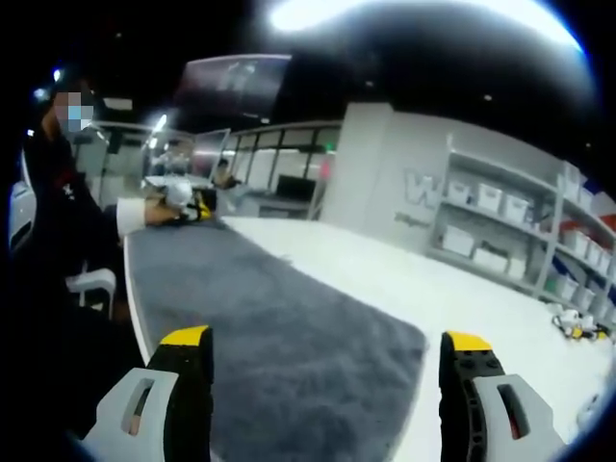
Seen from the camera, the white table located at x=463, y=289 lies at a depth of 0.58 m.
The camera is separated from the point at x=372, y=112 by 2.68 m.
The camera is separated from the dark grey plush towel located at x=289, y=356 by 0.19 m.
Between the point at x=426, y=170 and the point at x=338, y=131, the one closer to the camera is the point at x=426, y=170.
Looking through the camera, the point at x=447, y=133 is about 2.26 m away.
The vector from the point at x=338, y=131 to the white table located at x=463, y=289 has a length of 3.97 m.
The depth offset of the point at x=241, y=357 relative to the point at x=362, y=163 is -2.65 m.
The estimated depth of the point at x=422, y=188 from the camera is 2.53 m.
